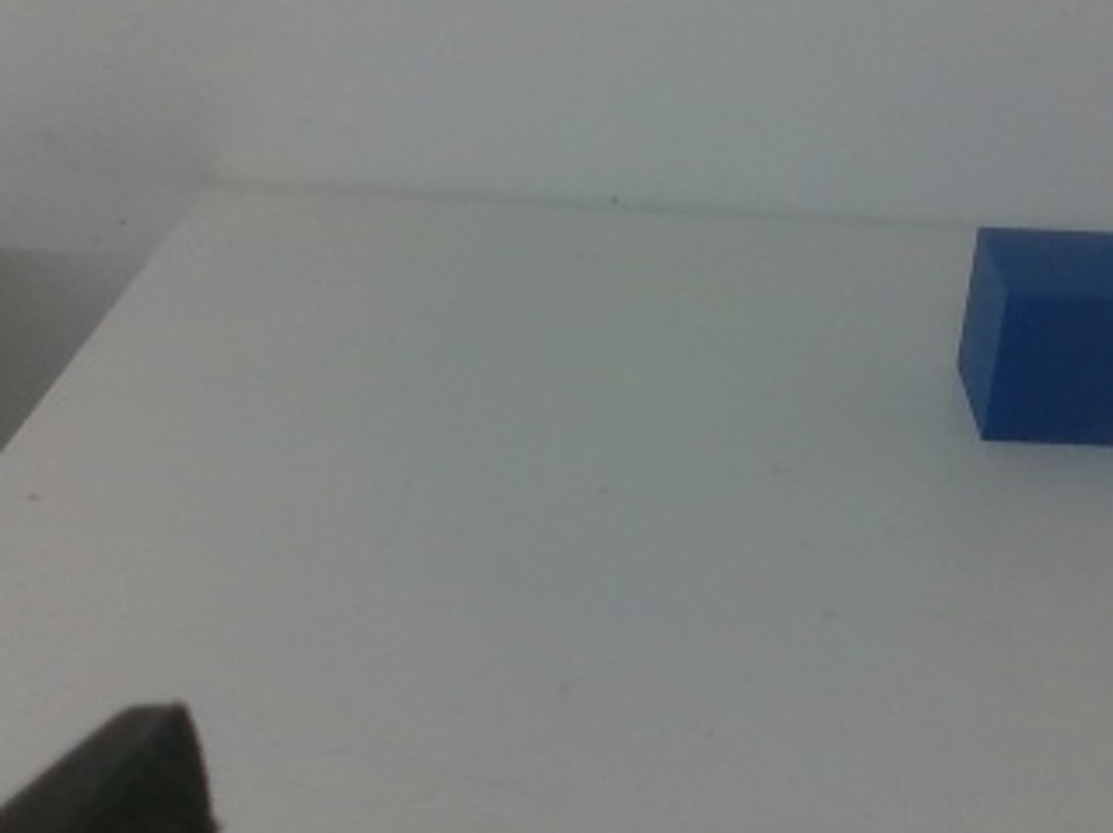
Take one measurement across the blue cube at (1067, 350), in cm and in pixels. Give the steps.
True span ≈ 6.6 cm
Endpoints: (1062, 443), (1074, 233)
Span in the image = sqrt((1074 - 1062)^2 + (443 - 233)^2) = 210 px
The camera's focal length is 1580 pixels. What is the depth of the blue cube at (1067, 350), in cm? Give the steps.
Depth = focal length * true span / span in the image = 1580 * 6.6 / 210 = 49.7 cm
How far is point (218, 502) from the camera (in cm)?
45.1
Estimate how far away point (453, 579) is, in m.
0.422
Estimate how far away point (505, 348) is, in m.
0.537
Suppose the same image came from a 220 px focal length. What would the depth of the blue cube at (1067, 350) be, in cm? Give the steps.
Depth = focal length * true span / span in the image = 220 * 6.6 / 210 = 6.9 cm
